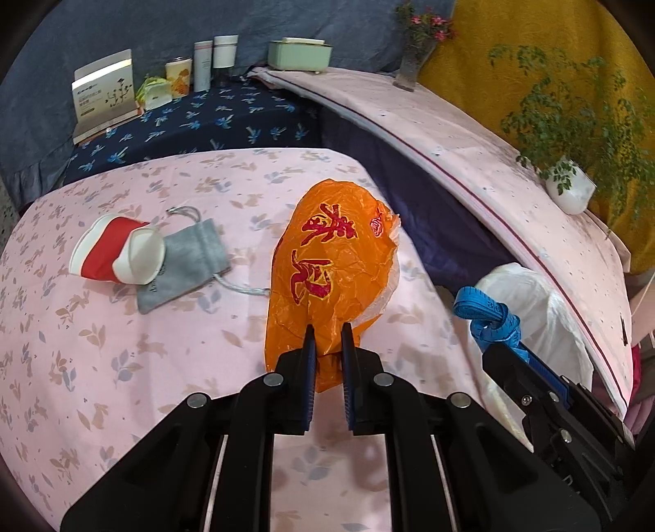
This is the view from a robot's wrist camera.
From the lens, the point at (488, 145) is about 56.1 centimetres away.
The camera depth at the point at (346, 230) is 13.9 centimetres.
From the viewpoint of this photo, the point at (154, 140) is 39.2 centimetres away.
Given the point at (535, 266) and the point at (331, 133), the farther one from the lens is the point at (331, 133).
As the crow flies, the point at (331, 133) to the point at (346, 230) is 67.3 centimetres.
